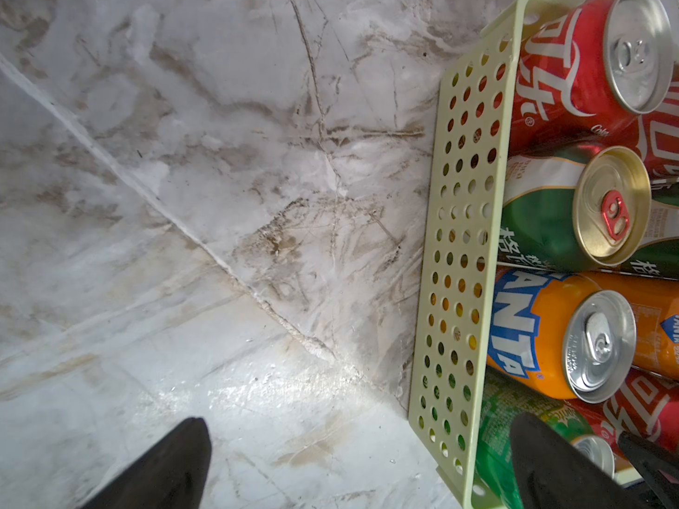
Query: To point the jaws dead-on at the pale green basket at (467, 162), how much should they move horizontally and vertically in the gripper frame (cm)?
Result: Right by 6.9 centimeters; up by 4.7 centimeters
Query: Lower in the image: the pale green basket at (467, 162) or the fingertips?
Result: The fingertips
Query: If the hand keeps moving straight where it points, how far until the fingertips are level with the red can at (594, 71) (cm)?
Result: 10.3 centimeters
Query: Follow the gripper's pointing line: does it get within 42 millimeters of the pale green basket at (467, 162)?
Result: No
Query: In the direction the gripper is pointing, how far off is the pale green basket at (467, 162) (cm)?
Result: 14.0 centimeters
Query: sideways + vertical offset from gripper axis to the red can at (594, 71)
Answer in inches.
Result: Right by 4.3 inches; up by 3.7 inches
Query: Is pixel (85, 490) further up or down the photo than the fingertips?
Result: Down
